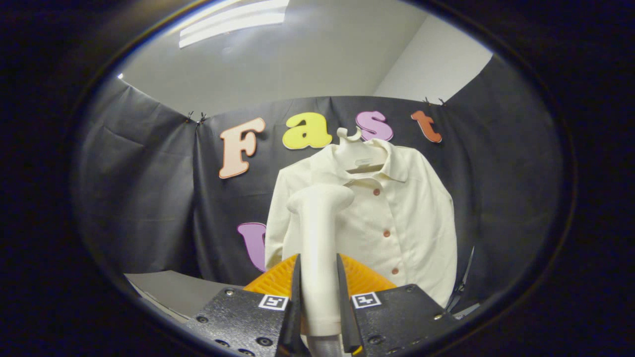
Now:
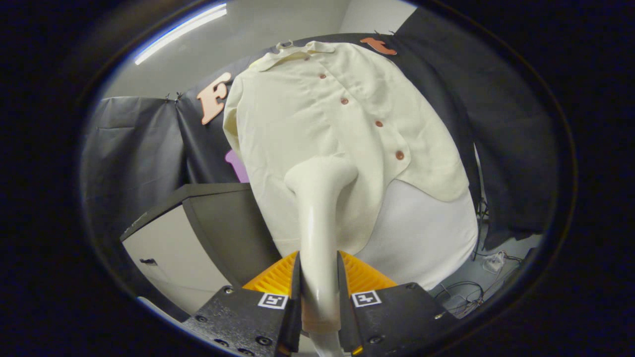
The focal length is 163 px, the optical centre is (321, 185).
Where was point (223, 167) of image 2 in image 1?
[234, 237]
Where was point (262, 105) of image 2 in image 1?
hidden
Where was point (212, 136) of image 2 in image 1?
[227, 197]
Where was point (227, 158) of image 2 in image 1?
[240, 230]
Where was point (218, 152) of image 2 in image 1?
[230, 219]
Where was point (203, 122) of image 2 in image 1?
[221, 175]
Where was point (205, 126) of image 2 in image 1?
[222, 181]
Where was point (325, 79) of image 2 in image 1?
[389, 238]
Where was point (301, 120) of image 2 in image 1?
hidden
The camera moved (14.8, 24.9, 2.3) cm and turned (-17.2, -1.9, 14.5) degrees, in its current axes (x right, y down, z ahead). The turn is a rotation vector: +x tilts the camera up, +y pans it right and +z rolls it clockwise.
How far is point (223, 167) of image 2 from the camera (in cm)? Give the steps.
Same point in image 1: (234, 237)
Lens distortion: too large to triangulate
Depth: about 66.1 cm
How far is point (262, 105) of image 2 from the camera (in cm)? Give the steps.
Same point in image 1: hidden, so can't triangulate
Depth: about 27.8 cm
